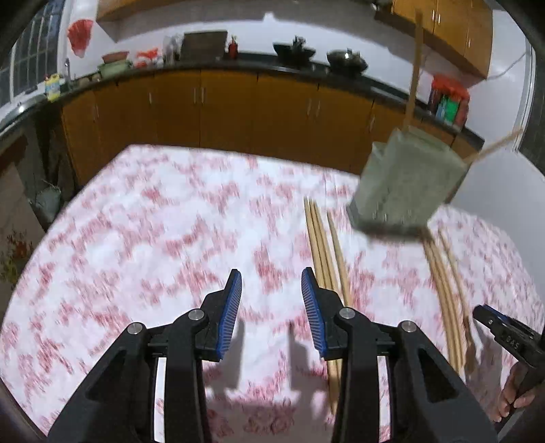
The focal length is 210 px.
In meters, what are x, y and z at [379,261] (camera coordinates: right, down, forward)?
(0.136, 0.050, 0.237)

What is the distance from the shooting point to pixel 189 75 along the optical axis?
1065mm

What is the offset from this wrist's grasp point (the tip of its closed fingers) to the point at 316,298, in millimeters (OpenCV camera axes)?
(21, 1, -39)

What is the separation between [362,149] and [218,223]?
1.40 metres

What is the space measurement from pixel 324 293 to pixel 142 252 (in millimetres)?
193

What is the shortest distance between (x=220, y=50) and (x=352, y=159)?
1432mm

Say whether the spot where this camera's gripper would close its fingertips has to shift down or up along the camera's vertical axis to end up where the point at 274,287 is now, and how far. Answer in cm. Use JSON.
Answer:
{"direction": "down", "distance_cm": 2.9}

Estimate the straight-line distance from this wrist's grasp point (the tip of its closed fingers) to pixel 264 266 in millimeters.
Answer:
82

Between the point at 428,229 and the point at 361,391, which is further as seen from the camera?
the point at 428,229

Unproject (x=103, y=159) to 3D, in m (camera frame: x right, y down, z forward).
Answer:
(-1.341, -0.486, 1.216)

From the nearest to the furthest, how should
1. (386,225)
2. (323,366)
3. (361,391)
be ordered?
(361,391)
(323,366)
(386,225)

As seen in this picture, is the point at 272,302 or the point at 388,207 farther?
the point at 388,207

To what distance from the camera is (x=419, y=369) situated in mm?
43

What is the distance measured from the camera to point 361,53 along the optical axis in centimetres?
124.9

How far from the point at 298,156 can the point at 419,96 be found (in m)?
1.44

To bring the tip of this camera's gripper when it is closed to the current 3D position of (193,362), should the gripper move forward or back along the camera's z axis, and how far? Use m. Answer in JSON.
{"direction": "back", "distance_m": 0.077}

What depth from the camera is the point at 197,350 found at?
0.06 metres

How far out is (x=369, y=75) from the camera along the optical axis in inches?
54.23

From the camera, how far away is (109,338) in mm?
122

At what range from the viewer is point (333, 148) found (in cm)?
136.8

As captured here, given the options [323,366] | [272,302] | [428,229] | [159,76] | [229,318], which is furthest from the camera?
[159,76]

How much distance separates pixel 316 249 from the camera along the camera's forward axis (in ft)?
0.77

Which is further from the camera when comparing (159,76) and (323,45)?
(323,45)

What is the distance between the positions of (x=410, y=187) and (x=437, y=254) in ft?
0.47

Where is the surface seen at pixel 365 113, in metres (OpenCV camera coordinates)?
(0.615, -0.711, 1.157)

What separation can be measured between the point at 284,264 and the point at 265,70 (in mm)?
1270

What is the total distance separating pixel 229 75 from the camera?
1074 millimetres
